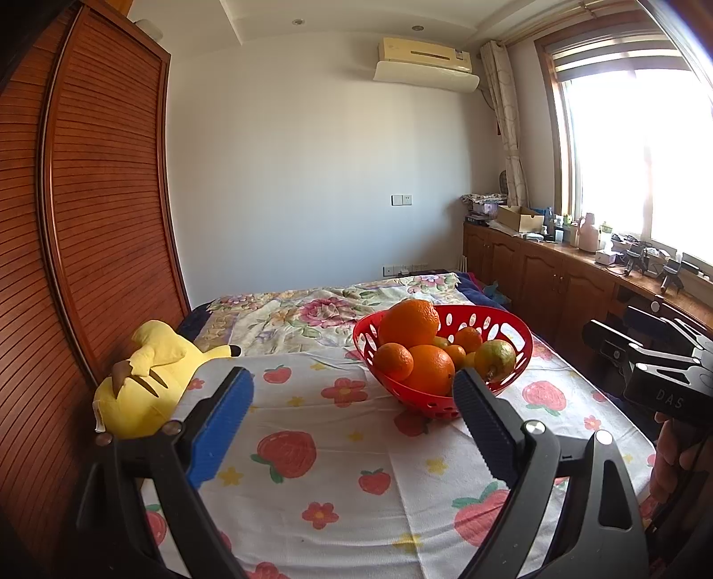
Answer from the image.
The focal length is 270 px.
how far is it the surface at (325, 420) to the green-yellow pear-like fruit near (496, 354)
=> Somewhere around 23.6 cm.
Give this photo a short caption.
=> Fruit basket on a strawberry-print tablecloth
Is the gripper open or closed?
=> Wide open
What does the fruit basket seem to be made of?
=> Red plastic
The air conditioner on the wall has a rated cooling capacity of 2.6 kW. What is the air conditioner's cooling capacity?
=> The air conditioner's rated cooling capacity is 2.6 kW.
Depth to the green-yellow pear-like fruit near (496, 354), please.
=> About 29.3 cm from the camera.
